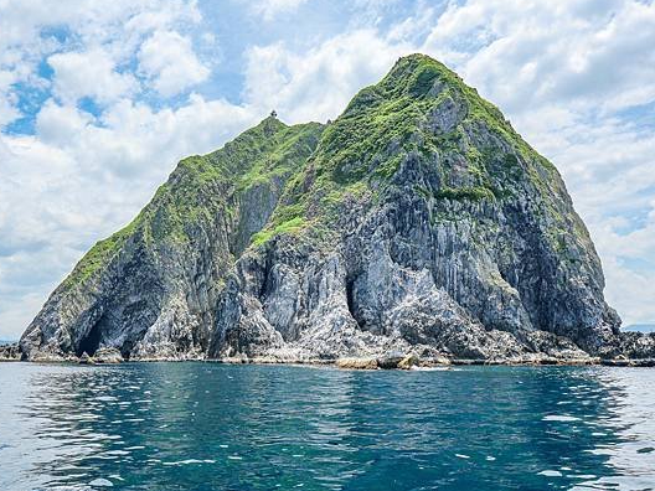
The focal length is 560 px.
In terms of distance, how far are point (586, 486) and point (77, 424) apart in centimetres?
2833

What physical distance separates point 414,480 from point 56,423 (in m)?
24.6

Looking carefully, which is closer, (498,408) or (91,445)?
(91,445)

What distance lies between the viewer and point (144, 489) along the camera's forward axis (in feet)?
63.0

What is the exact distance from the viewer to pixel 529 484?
1997 cm

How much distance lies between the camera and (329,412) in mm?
38798

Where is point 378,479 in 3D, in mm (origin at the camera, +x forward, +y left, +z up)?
(20613, -1871, -8565)

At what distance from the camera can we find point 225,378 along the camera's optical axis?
74577mm

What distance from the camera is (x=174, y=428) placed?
32.4 m

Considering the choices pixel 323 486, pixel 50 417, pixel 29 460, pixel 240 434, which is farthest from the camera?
pixel 50 417

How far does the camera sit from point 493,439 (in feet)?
93.5

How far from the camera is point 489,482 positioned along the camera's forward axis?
20176mm

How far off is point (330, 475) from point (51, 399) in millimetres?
37166

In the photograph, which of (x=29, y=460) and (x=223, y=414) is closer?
(x=29, y=460)

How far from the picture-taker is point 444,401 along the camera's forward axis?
149 ft

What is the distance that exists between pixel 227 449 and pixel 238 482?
6281 mm

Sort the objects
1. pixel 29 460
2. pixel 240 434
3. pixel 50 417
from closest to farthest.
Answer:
pixel 29 460, pixel 240 434, pixel 50 417

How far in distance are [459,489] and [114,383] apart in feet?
187

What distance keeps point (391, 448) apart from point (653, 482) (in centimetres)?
1052

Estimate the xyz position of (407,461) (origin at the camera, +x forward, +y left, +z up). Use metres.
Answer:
(23.44, -3.31, -9.01)

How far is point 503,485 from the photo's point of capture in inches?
782

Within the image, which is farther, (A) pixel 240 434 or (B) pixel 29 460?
(A) pixel 240 434

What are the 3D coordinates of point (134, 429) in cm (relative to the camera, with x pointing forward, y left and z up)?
(3172, 1099, -1053)
